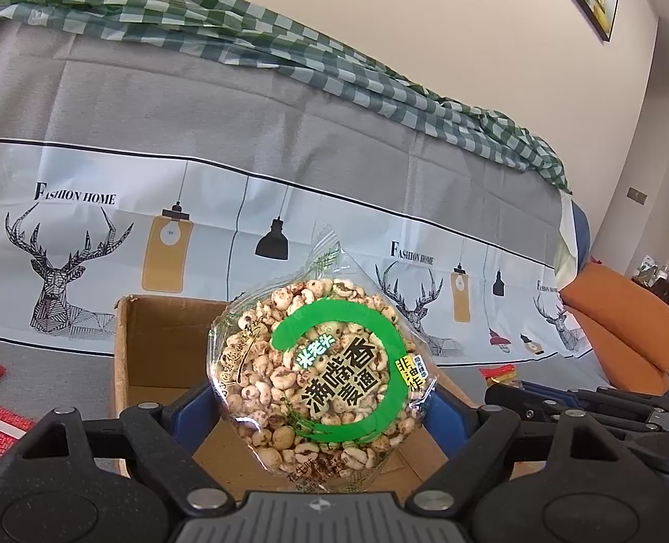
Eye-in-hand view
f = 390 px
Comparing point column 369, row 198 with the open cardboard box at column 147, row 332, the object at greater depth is point column 369, row 198.
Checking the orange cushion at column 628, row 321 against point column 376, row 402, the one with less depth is point column 376, row 402.
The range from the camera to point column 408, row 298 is 74 cm.
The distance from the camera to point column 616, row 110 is 134 cm.
